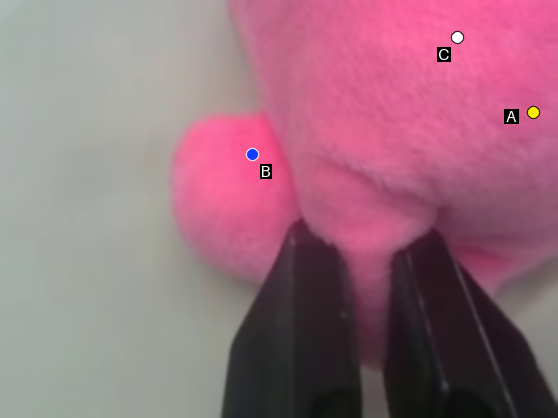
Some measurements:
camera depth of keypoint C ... 6.0 cm
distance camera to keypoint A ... 6.0 cm
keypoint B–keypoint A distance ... 5.1 cm
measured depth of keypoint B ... 9.8 cm
